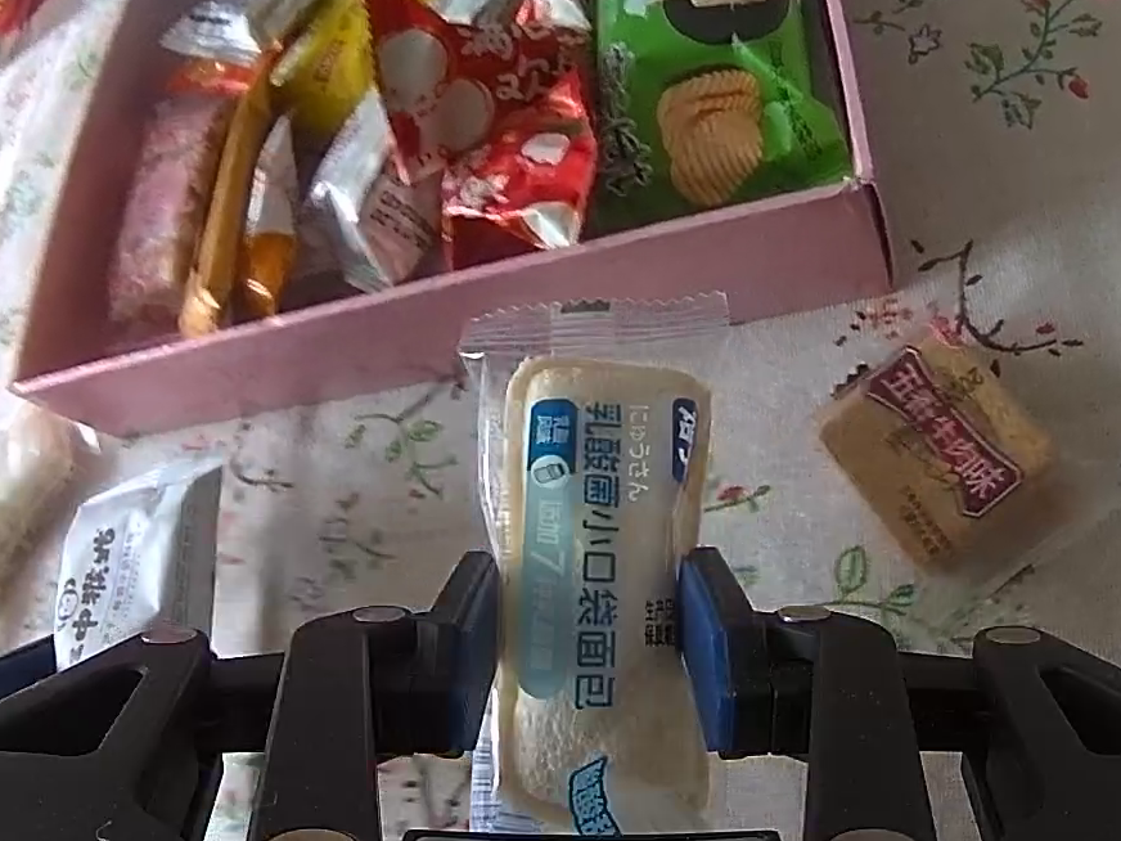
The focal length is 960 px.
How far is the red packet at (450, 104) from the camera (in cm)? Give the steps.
Actual span ≈ 3.8 cm
Edges: (430, 176), (472, 25)
Span in the image = √((472 - 430)² + (176 - 25)²) = 157 px
Distance from the camera = focal length · actual span / span in the image = 960 · 3.8 / 157 = 23.2 cm
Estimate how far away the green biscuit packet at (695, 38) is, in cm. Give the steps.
Actual span ≈ 4.8 cm
Edges: (598, 59), (805, 15)
Span in the image = √((805 - 598)² + (59 - 15)²) = 212 px
Distance from the camera = focal length · actual span / span in the image = 960 · 4.8 / 212 = 21.7 cm
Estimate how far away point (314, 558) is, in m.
0.240
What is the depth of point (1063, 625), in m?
0.163
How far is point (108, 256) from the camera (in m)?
0.296
